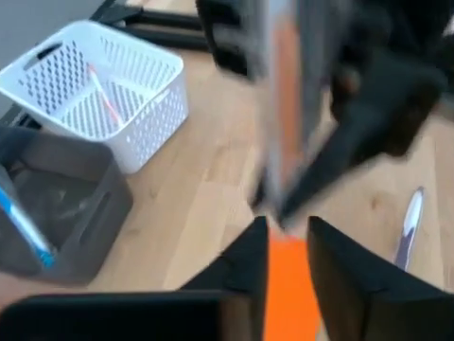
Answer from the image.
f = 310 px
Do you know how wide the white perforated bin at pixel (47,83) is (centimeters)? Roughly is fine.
roughly 21 cm

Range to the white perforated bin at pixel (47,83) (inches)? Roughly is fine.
roughly 16 in

